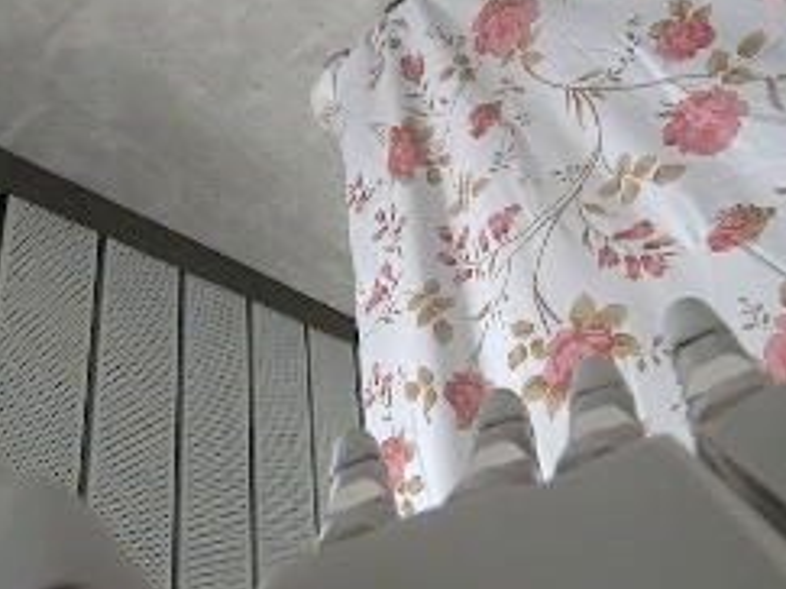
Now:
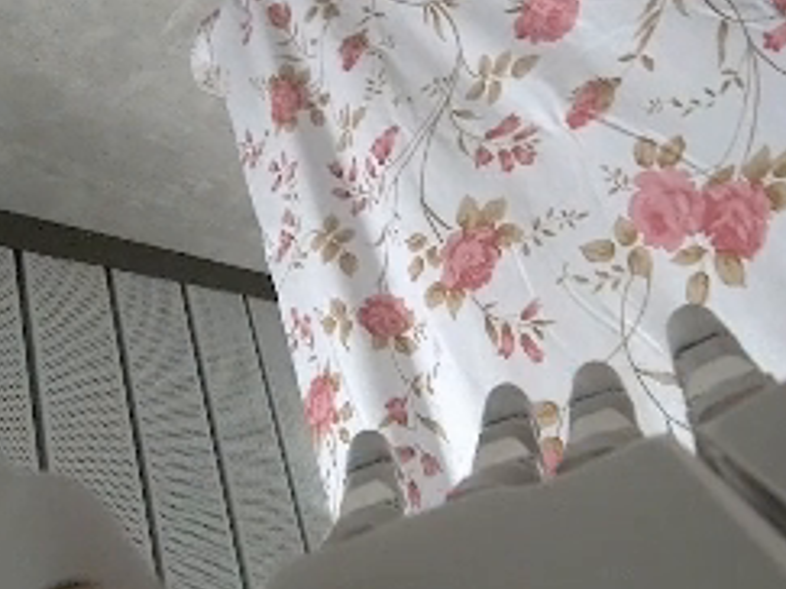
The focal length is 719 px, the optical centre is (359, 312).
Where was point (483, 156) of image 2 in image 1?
[608, 257]
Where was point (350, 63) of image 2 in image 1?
[480, 130]
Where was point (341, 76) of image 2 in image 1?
[467, 141]
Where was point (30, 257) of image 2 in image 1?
[113, 244]
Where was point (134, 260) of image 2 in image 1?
[208, 267]
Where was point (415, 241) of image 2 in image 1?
[521, 328]
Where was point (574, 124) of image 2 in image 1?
[715, 246]
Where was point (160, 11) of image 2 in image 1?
[289, 38]
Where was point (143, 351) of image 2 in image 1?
[201, 354]
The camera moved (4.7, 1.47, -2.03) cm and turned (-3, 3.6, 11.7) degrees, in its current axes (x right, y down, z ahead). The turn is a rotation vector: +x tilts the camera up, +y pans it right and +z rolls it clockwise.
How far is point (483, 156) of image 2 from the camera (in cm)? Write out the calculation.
Same point in image 1: (608, 257)
Lens distortion: small, but non-square pixels can throw off triangulation
Estimated depth ~ 63.6 cm
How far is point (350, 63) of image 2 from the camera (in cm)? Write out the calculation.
Same point in image 1: (480, 130)
Lens distortion: small, but non-square pixels can throw off triangulation
Estimated depth ~ 76.7 cm
